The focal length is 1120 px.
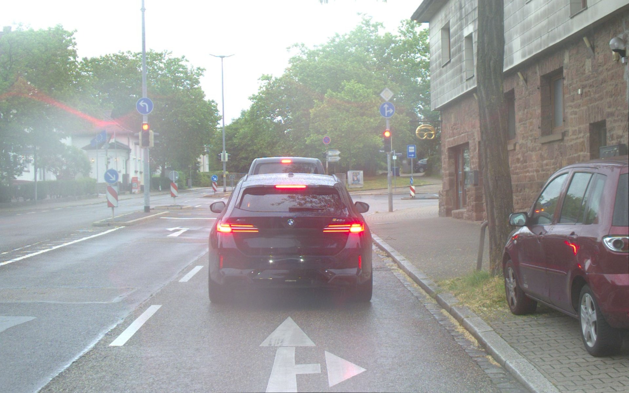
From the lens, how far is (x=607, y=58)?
1848cm

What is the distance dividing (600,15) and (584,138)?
8.84ft

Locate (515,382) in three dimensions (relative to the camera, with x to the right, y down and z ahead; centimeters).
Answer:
(153, 141, 843)

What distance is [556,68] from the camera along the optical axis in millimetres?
21809

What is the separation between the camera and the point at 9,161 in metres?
66.0

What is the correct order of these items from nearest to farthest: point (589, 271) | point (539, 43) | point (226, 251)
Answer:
1. point (589, 271)
2. point (226, 251)
3. point (539, 43)

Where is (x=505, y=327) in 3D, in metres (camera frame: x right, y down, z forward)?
(1.78, 1.23, 10.33)

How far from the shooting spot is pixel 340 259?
12.2 metres

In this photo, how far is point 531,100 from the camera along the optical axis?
78.4 ft

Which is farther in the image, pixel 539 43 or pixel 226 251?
pixel 539 43

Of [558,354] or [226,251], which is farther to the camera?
[226,251]

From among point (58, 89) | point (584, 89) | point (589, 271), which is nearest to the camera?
point (589, 271)

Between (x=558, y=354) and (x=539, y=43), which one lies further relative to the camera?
(x=539, y=43)

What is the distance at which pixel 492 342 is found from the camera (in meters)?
9.73

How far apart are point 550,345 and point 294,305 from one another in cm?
370

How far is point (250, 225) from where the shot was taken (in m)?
12.2

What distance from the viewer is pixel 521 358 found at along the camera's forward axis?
8.76 meters

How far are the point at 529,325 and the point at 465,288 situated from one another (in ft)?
9.38

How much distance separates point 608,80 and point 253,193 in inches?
341

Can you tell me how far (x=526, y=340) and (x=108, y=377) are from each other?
3552 mm

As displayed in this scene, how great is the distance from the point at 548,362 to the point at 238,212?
15.2 feet

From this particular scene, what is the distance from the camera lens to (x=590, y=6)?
62.6 ft

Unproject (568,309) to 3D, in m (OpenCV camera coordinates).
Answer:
(2.18, 1.00, 9.57)
